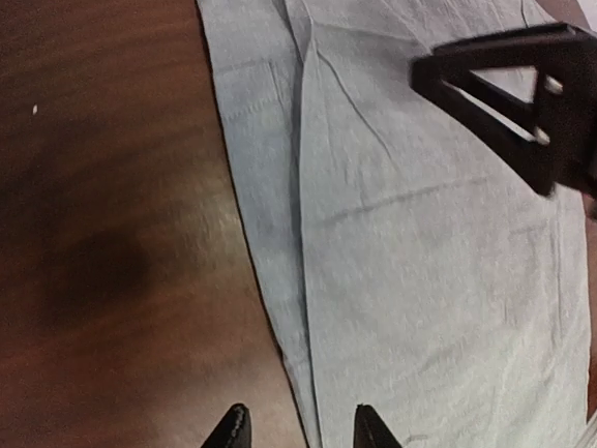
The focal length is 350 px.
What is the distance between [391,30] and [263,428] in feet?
0.850

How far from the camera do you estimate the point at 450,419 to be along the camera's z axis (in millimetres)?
203

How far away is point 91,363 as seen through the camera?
0.139 meters

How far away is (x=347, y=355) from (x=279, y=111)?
0.438 feet

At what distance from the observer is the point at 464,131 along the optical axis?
0.220 meters

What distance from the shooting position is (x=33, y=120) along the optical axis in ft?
0.447

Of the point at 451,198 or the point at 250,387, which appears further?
the point at 451,198

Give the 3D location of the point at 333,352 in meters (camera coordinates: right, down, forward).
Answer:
(0.019, 0.067, 0.173)

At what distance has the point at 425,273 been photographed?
0.650ft

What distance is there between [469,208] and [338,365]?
0.134 m

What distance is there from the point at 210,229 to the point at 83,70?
11.0 centimetres

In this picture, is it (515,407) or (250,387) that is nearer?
(250,387)

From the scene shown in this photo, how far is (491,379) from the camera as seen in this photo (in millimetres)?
218

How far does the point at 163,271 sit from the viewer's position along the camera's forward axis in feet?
0.510

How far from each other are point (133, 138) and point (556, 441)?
0.476 meters

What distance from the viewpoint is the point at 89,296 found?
0.142 metres

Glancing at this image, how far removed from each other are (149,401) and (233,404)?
0.043 m

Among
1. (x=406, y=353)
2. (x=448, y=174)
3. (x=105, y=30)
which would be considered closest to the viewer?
(x=105, y=30)

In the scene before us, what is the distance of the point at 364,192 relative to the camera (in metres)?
0.186

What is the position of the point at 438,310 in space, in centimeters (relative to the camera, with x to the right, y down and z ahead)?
(8.7, 5.4, 20.1)

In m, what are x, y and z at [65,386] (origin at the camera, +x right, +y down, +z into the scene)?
(-0.117, 0.079, 0.133)

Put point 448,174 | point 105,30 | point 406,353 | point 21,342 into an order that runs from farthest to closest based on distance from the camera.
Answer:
point 448,174 > point 406,353 > point 105,30 > point 21,342
